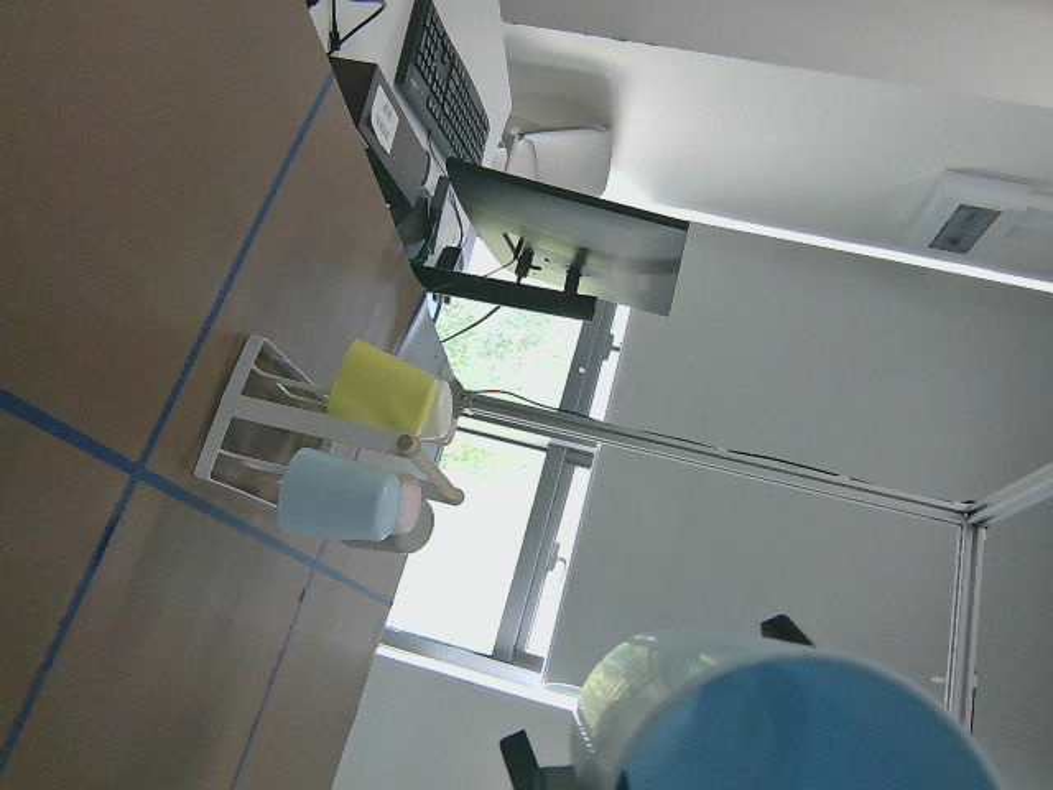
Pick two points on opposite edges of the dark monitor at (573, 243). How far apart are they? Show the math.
True size: about 31.1 cm
Edges: (468, 215), (676, 271)
Size in the image = sqrt((676 - 468)^2 + (271 - 215)^2) = 215 px
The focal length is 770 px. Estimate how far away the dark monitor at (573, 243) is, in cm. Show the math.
Distance from the camera = focal length * true size / size in the image = 770 * 31.1 / 215 = 111.4 cm
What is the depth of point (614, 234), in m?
1.01
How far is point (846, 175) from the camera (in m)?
2.43
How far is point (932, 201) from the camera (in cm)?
232.9
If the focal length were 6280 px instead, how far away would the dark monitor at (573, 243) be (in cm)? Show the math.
Distance from the camera = focal length * true size / size in the image = 6280 * 31.1 / 215 = 908.4 cm
